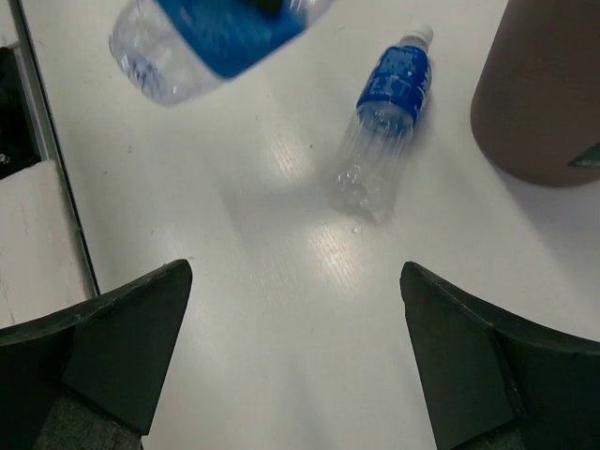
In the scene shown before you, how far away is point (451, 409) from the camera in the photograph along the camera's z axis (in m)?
0.097

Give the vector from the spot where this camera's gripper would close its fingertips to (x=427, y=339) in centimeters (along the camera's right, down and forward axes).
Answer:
(4.4, 1.8, -3.3)

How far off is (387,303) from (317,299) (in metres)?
0.068

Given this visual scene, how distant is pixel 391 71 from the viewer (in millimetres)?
353

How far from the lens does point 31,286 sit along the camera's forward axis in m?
0.407

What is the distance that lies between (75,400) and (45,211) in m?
0.442

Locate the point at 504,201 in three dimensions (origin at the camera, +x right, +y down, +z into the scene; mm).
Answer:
(196, -21, 365)

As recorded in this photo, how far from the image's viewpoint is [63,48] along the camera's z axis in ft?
1.669

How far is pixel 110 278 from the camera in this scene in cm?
40.3

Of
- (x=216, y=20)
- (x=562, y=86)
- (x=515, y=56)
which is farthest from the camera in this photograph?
(x=515, y=56)

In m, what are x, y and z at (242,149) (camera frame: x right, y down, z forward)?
(-0.076, -0.084, 0.423)

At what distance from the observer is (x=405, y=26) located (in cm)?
43.8

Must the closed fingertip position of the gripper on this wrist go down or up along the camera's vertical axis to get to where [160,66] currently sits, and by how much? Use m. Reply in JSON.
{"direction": "up", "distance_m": 0.118}

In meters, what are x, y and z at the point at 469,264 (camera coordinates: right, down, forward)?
(0.155, 0.041, 0.353)

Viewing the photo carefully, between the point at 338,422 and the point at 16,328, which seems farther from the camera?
the point at 338,422

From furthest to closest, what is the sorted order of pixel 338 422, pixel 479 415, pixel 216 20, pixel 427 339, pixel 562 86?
1. pixel 338 422
2. pixel 562 86
3. pixel 216 20
4. pixel 427 339
5. pixel 479 415

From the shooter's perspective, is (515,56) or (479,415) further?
(515,56)

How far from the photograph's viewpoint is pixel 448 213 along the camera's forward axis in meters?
0.369

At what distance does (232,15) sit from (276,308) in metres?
0.259

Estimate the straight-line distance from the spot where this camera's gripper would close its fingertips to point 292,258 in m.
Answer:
0.232

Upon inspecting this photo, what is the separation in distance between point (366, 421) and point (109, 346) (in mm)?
299

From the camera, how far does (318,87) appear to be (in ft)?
1.416

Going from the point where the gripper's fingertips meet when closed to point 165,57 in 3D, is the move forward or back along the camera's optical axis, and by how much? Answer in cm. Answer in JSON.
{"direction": "forward", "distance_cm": 8.0}

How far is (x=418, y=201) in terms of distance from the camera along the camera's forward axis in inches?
14.85

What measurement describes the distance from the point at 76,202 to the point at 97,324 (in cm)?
42.1

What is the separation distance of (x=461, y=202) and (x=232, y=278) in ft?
0.808

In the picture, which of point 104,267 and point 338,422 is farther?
point 104,267
